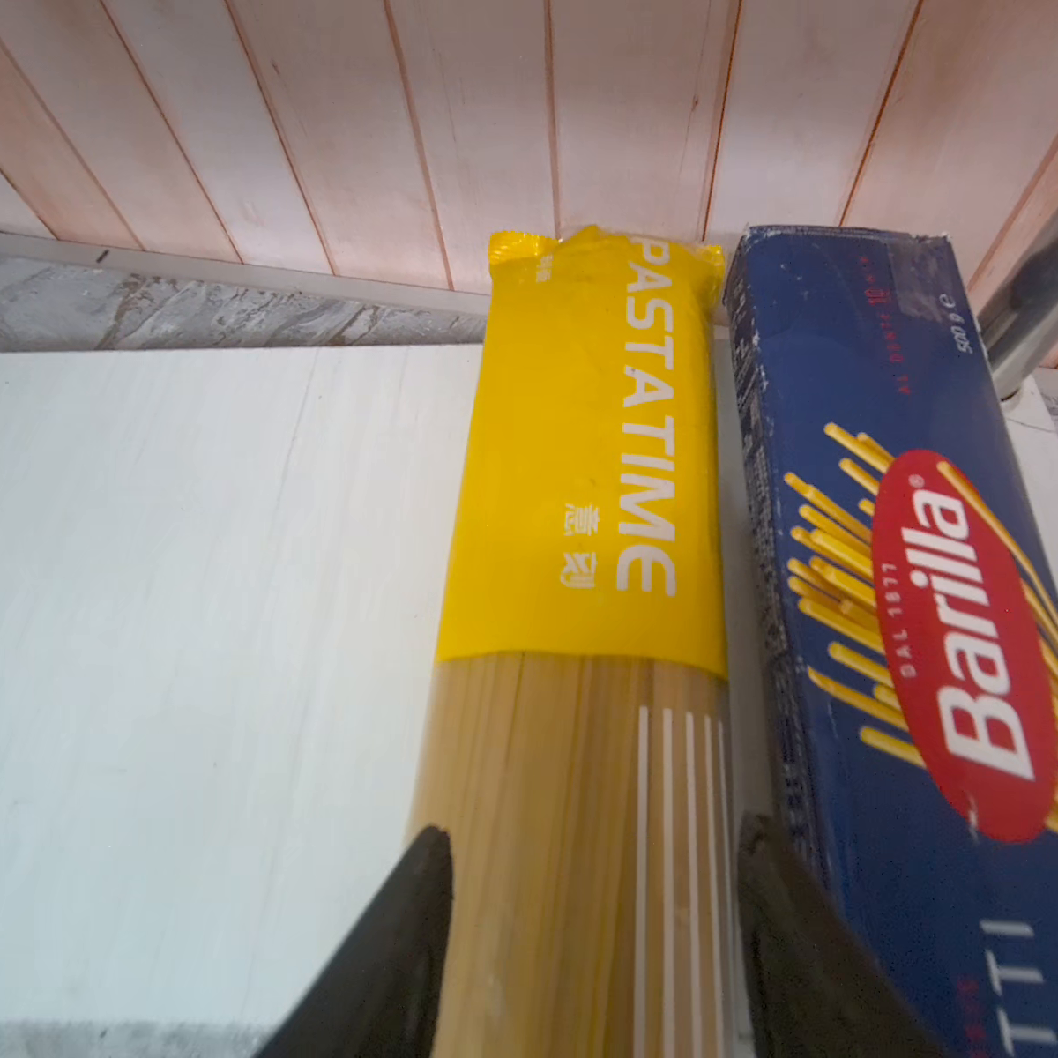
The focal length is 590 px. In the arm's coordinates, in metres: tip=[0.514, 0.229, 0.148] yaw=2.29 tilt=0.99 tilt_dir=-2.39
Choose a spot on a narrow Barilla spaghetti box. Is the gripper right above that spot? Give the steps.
Narrow Barilla spaghetti box: at (952, 640)
Spot straight below the gripper: (588, 863)
Error right in the image ≈ 0.082 m
Error up in the image ≈ 0.039 m
Image right, in the arm's axes = (cos(yaw), sin(yaw)) = (cos(2.29), sin(2.29)) = (-0.659, 0.752)
Image up, in the arm's axes = (-sin(yaw), cos(yaw)) = (-0.752, -0.659)
Move = error right * image right + error up * image up = 0.082 * (-0.659, 0.752) + 0.039 * (-0.752, -0.659) = (-0.083, 0.036) m
New position = tip + move = (0.514, 0.229) + (-0.083, 0.036) = (0.431, 0.265) m
Distance to move = sqrt((-0.083)^2 + 0.036^2) = 0.090 m
Lined up (within 0.02 m)? 0.090 >= 0.02, so no
